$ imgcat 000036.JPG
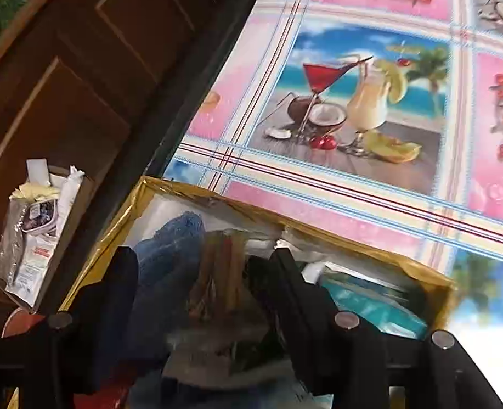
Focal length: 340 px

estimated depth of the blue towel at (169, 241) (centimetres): 17.1
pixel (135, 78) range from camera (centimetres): 98.2
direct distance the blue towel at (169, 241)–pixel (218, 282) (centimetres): 4.1
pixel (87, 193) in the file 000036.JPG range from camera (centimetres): 59.4
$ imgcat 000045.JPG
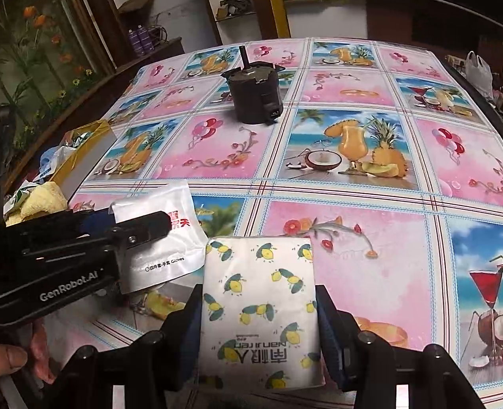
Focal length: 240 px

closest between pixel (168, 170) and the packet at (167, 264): packet at (167, 264)
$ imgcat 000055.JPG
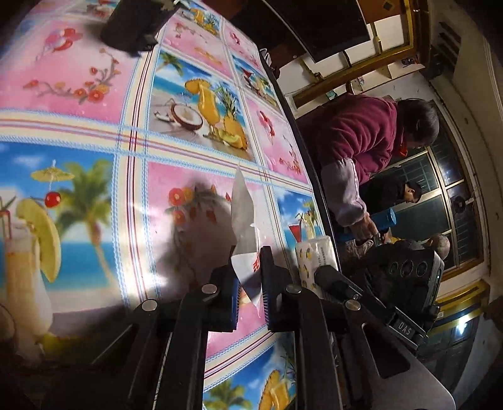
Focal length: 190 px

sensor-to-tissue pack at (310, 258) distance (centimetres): 14.7
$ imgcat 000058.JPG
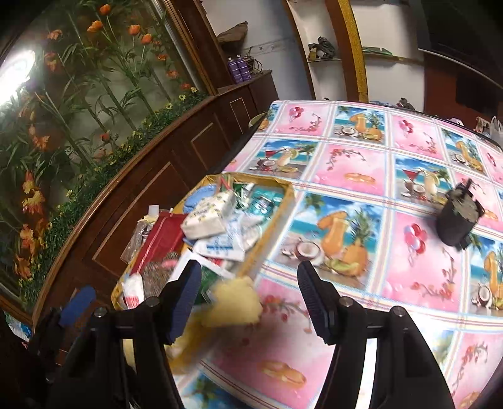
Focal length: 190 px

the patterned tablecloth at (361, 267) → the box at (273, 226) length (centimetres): 11.9
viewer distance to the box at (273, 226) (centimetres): 22.9
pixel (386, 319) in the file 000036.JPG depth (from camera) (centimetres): 13.1
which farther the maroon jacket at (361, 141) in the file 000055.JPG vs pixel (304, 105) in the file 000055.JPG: pixel (304, 105) in the file 000055.JPG
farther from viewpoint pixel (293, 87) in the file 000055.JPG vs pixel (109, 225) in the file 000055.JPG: pixel (293, 87) in the file 000055.JPG
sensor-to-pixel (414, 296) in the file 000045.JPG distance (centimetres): 11.8
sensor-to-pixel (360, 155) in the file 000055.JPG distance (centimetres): 61.6
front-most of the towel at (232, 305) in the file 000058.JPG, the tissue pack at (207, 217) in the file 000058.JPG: towel
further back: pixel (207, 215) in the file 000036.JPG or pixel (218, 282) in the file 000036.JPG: pixel (207, 215) in the file 000036.JPG
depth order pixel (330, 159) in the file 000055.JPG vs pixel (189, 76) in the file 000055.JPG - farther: pixel (330, 159) in the file 000055.JPG
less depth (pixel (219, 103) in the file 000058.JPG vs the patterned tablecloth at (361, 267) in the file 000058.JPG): patterned tablecloth at (361, 267) in the file 000058.JPG
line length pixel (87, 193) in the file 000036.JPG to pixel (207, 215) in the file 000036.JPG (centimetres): 50.2
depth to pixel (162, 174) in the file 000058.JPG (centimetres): 96.6
